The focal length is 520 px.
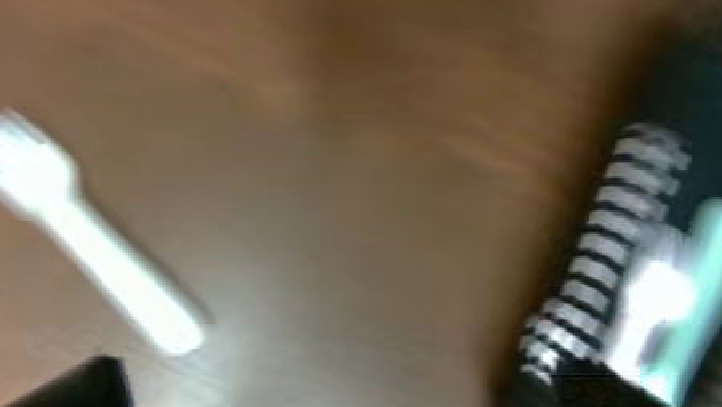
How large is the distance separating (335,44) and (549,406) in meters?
0.221

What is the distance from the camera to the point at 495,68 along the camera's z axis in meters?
0.295

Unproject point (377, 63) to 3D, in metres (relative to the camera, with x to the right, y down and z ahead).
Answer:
(0.009, -0.078, 0.288)

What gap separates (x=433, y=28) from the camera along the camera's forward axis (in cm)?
29.0

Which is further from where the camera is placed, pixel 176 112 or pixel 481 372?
pixel 481 372

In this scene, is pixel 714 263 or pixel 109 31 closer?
pixel 109 31

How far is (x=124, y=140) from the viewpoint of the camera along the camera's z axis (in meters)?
0.277

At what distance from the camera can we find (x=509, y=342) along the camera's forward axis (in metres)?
0.306

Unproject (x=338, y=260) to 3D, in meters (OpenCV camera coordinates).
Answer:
(-0.013, 0.032, 0.293)

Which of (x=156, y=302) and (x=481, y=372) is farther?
(x=481, y=372)

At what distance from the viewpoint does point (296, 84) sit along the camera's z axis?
0.285 m

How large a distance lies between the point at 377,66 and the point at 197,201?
0.406 feet

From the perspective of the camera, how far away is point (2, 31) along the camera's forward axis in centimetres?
26.7

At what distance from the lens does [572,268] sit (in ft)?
0.992

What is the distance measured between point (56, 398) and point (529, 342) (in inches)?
10.92

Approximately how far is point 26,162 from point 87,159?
0.107 feet

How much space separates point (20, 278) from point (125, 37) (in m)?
0.144

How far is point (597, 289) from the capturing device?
299mm

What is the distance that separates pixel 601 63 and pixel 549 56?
0.030m

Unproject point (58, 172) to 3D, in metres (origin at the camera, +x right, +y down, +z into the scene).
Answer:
(-0.164, -0.017, 0.273)

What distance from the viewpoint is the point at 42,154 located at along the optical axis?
27.2 cm
